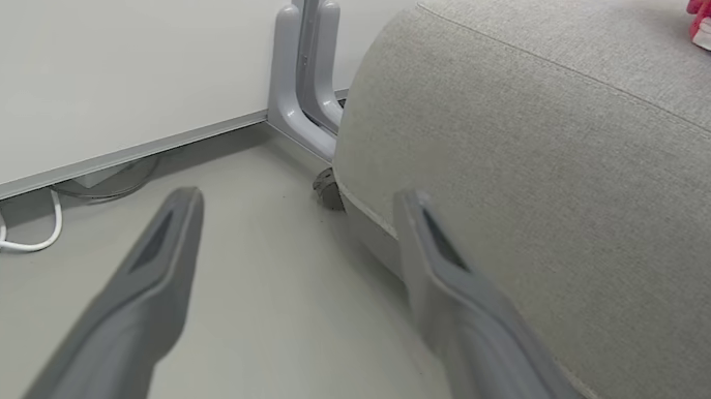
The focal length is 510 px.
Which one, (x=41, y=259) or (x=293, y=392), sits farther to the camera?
(x=41, y=259)

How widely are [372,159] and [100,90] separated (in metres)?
0.331

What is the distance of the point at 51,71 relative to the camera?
1.679 feet

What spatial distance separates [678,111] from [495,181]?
0.441ft

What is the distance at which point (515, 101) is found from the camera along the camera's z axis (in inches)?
15.85

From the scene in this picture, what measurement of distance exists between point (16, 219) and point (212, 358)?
0.325 meters

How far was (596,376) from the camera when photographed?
407 millimetres

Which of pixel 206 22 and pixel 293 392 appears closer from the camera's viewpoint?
pixel 293 392

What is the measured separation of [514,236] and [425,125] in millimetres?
123

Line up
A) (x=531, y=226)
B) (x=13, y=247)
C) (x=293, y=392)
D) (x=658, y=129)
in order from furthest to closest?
(x=13, y=247), (x=293, y=392), (x=531, y=226), (x=658, y=129)

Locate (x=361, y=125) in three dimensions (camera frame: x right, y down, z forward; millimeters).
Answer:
(6, -79, 533)

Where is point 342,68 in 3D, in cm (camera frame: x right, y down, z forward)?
(-2.3, -22.6, 85.9)

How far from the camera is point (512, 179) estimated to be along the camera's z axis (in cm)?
41.2

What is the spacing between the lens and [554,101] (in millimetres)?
386

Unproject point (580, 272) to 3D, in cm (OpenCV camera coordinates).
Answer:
(16.6, 5.4, 39.2)

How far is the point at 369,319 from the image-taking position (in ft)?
1.967

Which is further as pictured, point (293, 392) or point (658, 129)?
point (293, 392)

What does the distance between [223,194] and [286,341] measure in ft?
0.856

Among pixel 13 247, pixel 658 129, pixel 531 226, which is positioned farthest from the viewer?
pixel 13 247

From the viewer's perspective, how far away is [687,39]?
1.316ft

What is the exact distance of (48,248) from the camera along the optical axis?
587 millimetres

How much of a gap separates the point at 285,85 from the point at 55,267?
16.11 inches

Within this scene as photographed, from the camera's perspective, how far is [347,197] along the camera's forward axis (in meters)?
0.582
